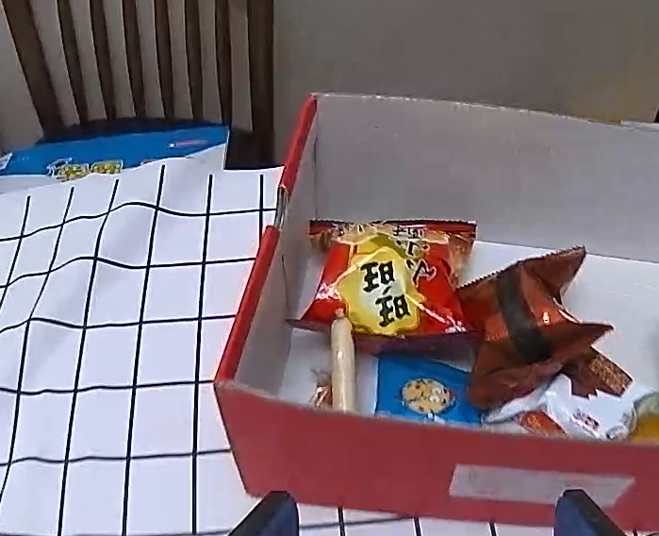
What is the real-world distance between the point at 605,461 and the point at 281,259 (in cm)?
18.2

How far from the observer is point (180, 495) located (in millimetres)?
354

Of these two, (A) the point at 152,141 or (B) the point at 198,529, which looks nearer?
(B) the point at 198,529

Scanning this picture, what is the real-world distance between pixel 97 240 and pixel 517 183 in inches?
10.98

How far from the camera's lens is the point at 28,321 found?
1.375 feet

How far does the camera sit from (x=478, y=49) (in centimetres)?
120.6

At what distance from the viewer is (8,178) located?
3.372 feet

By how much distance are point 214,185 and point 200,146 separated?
575mm

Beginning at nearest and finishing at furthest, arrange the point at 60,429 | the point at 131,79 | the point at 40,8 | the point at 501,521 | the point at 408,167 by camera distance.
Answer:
the point at 501,521 → the point at 60,429 → the point at 408,167 → the point at 40,8 → the point at 131,79

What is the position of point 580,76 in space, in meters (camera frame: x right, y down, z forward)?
(0.471, -0.377, 1.265)

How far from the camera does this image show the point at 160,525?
34.3 centimetres

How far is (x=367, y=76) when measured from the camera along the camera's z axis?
1.223 meters

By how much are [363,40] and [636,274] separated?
32.87 inches

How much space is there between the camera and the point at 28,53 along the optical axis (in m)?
1.053

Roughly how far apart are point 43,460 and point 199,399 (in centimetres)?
9.9

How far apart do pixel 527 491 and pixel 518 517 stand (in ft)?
0.118

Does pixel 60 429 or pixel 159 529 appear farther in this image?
pixel 60 429

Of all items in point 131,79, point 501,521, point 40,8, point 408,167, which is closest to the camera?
point 501,521

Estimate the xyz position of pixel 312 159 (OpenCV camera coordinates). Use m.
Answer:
(-0.011, -0.065, 0.420)

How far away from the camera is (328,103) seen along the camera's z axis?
413mm

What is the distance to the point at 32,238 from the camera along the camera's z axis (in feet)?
1.603

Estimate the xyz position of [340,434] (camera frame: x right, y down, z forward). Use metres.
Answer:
(0.004, 0.066, 0.278)
